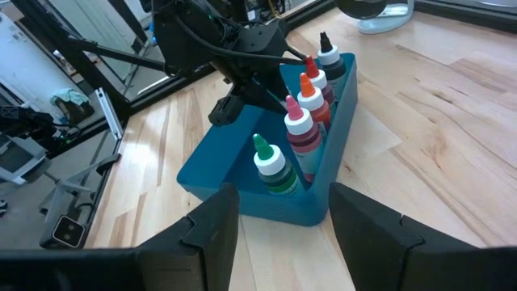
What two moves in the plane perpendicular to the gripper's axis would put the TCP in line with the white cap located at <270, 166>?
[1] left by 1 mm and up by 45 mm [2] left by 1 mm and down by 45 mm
2
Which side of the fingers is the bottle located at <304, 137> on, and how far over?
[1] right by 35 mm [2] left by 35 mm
1
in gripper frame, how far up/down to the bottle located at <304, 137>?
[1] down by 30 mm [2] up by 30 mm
1
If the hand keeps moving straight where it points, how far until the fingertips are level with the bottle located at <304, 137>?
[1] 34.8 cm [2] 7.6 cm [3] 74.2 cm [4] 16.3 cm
4
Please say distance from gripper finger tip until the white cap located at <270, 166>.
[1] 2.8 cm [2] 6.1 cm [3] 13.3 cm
3
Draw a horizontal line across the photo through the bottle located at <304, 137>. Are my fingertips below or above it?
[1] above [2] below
2
